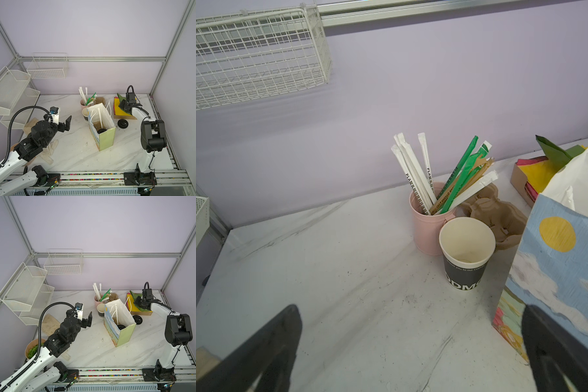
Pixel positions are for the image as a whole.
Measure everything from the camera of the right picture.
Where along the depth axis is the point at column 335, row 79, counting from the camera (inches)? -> The point at column 335, row 79 sits about 19.1 inches away.
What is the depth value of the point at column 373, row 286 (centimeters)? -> Depth: 43.9 centimeters.
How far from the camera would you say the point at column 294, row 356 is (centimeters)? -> It's roughly 9.6 centimeters from the lens.
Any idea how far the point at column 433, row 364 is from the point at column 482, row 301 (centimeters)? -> About 12.5 centimeters, straight-line.
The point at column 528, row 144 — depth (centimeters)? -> Depth: 68.1 centimeters.
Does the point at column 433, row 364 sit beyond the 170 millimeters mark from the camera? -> yes
